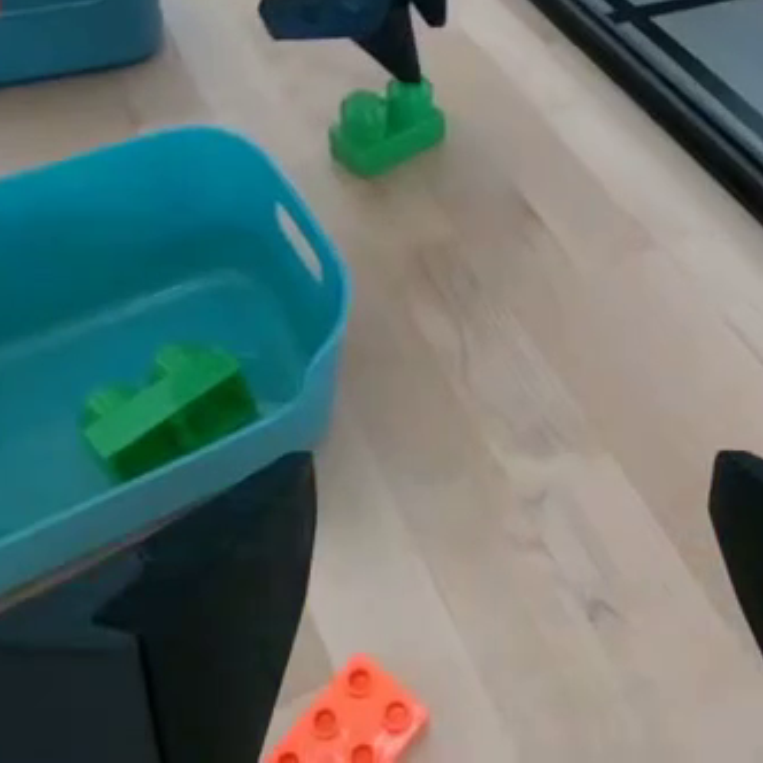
Quick question: does the small orange studded plastic brick at (364, 718) need to move left to line up with the motionless gripper? (Y/N) N.
With a forward move of 200 millimetres, do the fingertips end up short of where they'd be level with the green block at (384, 132)? (Y/N) Y.
Which way in the frame, right or left, does the green block at (384, 132) need to be nudged to align with the gripper? Right.
In the displayed image, does the green block at (384, 132) lie down or up relative to the small orange studded plastic brick at (364, 718)? Up.
So to get the small orange studded plastic brick at (364, 718) to the green block at (384, 132), are we moving it closer to the camera or farther from the camera? Farther.
